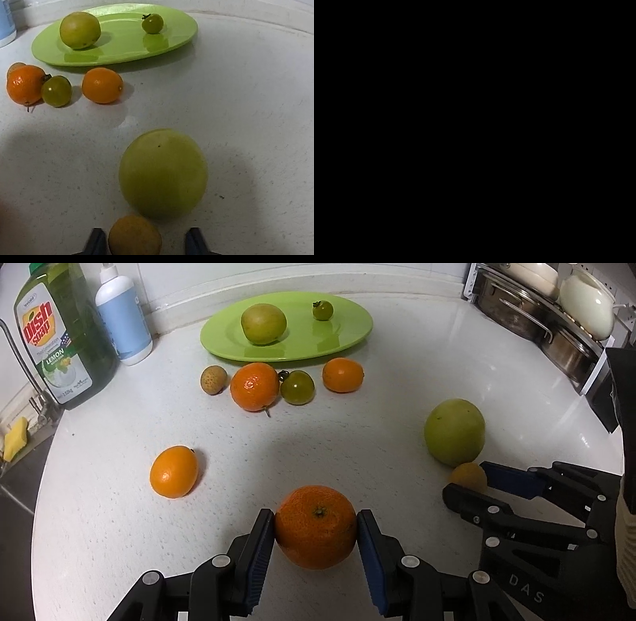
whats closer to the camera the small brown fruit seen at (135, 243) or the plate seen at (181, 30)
the small brown fruit
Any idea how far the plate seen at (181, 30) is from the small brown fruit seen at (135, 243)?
26.9 cm
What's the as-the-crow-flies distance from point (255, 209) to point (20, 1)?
51.8 cm
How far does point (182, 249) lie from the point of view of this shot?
11.9 cm
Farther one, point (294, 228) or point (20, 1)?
point (20, 1)
